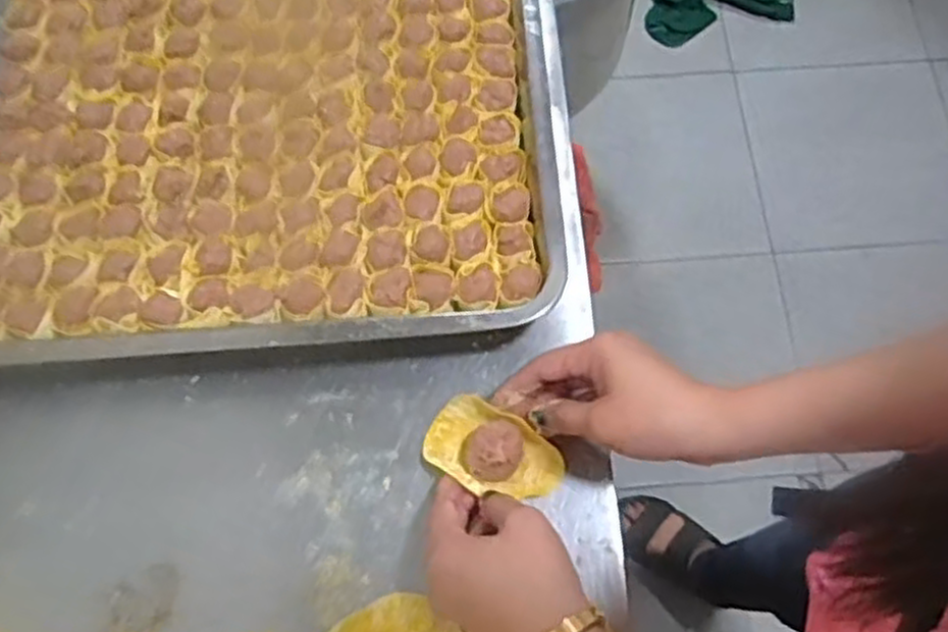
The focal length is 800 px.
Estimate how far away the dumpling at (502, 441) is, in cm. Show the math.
Edges: (436, 415), (552, 492)
Physical span ≈ 8.4 cm
Span in pixels = √((552 - 436)² + (492 - 415)²) = 139 px
Distance from the camera = focal length × physical span / span in pixels = 800 × 8.4 / 139 = 48.3 cm
